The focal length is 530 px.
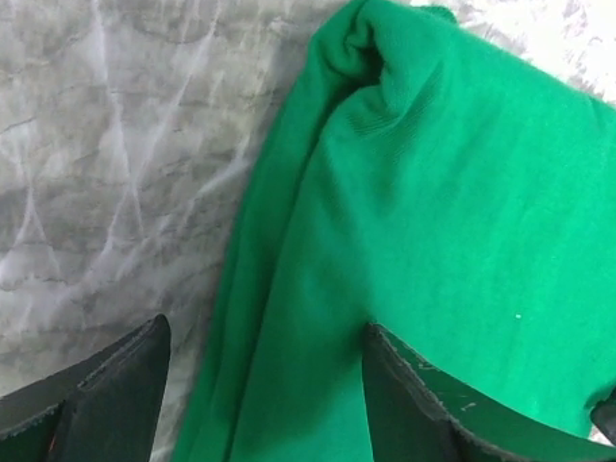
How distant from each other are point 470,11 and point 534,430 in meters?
0.136

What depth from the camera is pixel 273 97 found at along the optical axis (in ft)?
0.475

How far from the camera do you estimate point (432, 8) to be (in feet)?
0.518

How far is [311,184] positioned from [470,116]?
49mm

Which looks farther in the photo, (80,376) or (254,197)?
(254,197)

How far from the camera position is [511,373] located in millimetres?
207

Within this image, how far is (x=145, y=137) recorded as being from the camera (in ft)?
0.426

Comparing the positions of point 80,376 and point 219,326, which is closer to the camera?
point 80,376

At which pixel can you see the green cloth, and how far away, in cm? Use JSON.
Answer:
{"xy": [449, 226], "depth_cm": 15.8}

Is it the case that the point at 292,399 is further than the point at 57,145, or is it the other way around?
the point at 292,399

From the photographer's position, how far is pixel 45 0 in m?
0.110

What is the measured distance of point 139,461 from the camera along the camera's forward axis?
11.8 centimetres

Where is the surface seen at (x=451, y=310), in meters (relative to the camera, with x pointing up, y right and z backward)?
(-0.026, 0.047, -0.172)

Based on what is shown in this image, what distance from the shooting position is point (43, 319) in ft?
0.426

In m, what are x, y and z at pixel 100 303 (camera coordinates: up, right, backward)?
(-0.019, -0.055, -0.137)

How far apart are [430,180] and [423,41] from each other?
0.037 m

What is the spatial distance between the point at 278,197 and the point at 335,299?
0.102 feet

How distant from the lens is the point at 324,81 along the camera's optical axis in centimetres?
13.5
